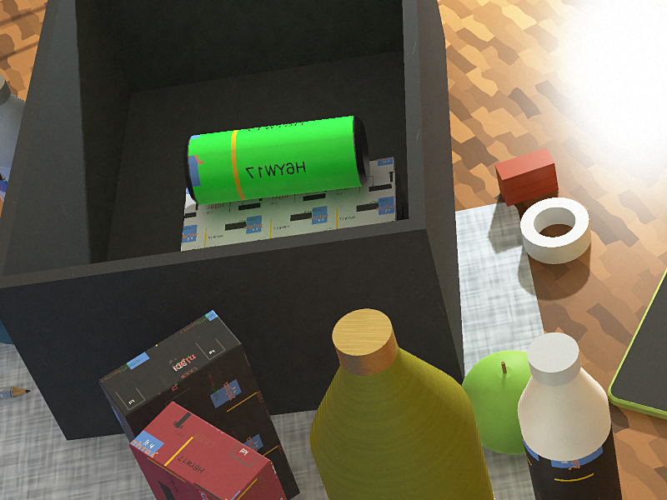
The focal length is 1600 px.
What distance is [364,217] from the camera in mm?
1187

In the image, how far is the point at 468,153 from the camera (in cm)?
131.2

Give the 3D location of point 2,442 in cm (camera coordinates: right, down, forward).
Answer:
(-25.0, 14.5, 120.4)

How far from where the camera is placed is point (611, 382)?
111.4cm

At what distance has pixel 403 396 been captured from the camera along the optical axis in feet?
2.619

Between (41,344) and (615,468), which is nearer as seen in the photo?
(615,468)

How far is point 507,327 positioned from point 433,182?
0.429 feet

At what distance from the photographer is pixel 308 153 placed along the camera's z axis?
117.5 centimetres

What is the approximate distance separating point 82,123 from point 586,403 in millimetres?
539

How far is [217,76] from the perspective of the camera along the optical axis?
56.69 inches

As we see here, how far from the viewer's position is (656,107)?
1.303 m

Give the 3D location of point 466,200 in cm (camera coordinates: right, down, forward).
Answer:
(10.6, -4.0, 127.6)

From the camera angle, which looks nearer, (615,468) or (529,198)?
(615,468)

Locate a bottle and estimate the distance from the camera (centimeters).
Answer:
[566,426], 94.2 centimeters

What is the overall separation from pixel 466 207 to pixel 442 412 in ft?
1.557

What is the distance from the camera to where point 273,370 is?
112.9cm

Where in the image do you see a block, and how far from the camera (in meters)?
[526, 177], 1.243 meters

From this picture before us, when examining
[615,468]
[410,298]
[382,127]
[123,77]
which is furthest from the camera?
[123,77]

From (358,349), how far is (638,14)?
70.5 cm
